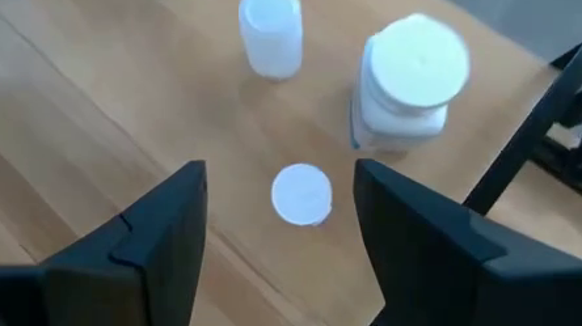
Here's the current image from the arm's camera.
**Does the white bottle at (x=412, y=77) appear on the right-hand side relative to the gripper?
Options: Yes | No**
Yes

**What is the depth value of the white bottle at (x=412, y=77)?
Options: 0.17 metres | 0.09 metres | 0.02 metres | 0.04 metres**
0.17 metres

